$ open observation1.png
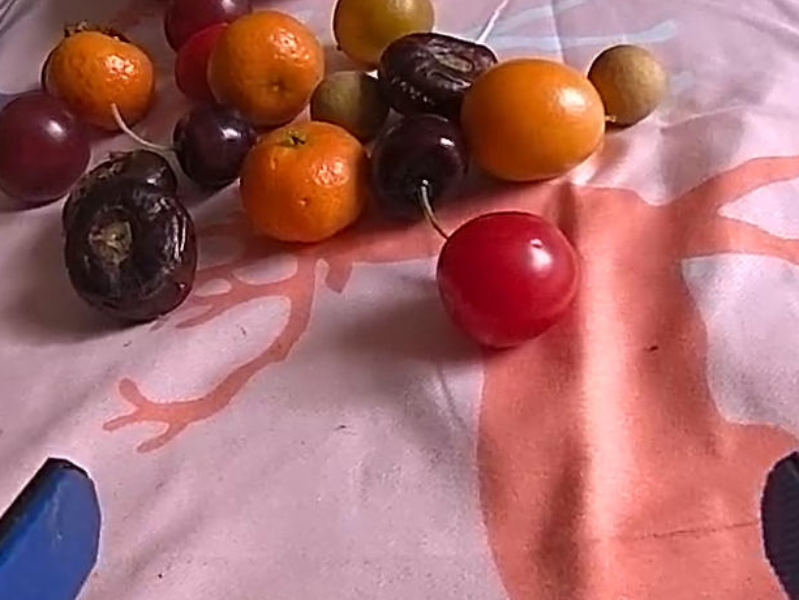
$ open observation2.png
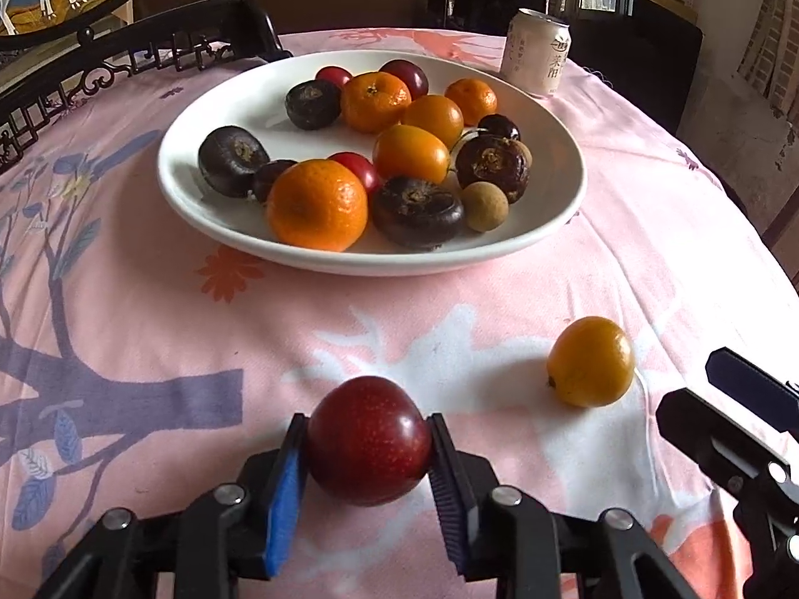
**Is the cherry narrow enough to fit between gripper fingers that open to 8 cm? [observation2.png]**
yes

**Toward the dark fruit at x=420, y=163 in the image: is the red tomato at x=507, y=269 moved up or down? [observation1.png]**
up

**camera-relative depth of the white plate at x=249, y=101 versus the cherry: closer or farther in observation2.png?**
farther

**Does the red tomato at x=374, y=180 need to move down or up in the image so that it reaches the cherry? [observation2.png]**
down

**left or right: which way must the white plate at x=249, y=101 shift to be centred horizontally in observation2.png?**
right

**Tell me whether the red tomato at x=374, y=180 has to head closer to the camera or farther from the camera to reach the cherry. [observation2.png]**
closer

